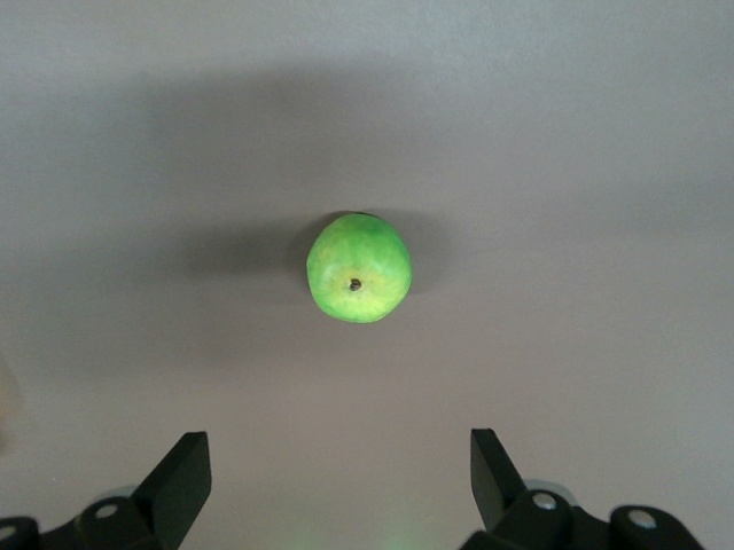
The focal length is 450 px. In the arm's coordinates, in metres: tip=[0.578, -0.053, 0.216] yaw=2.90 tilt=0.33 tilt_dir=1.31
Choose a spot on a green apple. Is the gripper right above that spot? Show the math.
Green apple: pixel (358, 264)
Going straight down, the gripper lands at: (352, 262)
Offset right in the picture ~ 0.004 m
Offset up in the picture ~ -0.001 m
Picture right, in the arm's axes = (cos(yaw), sin(yaw)) = (cos(2.90), sin(2.90)) = (-0.971, 0.239)
Picture up, in the arm's axes = (-sin(yaw), cos(yaw)) = (-0.239, -0.971)
Move = offset right * picture right + offset up * picture up = 0.004 * (-0.971, 0.239) + (-0.001) * (-0.239, -0.971) = (-0.004, 0.002) m
Goal = tip + move = (0.578, -0.053) + (-0.004, 0.002) = (0.574, -0.051) m
Length of the move = sqrt((-0.004)**2 + 0.002**2) = 0.004 m
Lined up (within 0.02 m)? 0.004 < 0.02, so yes
